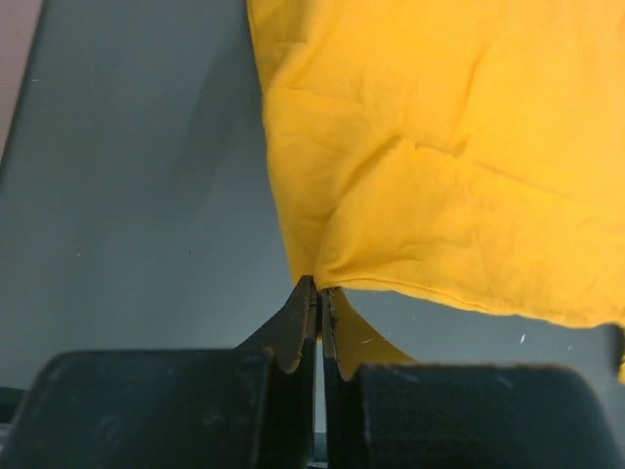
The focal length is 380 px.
<question>The point at (116, 133) and the point at (479, 323): which of them is farther from the lens? Use a full sentence.</question>
<answer>Of the point at (116, 133) and the point at (479, 323), the one farther from the camera is the point at (479, 323).</answer>
<question>How far away from the viewer does the point at (267, 234) sit? Use a full sentence.</question>
<answer>The point at (267, 234) appears at a camera distance of 255 millimetres.</answer>
<question>Which one is closer up, the point at (273, 59) or the point at (468, 442)? Use a full sentence.</question>
<answer>Measured from the camera, the closer of the point at (273, 59) and the point at (468, 442) is the point at (468, 442).</answer>
<question>the depth at the point at (529, 411)? Use a full sentence.</question>
<answer>The camera's distance to the point at (529, 411) comes out to 31 millimetres.</answer>
<question>From this vantage point, how far off is the point at (150, 65)? Use a full sentence.</question>
<answer>The z-distance from the camera to the point at (150, 65) is 216 millimetres.</answer>
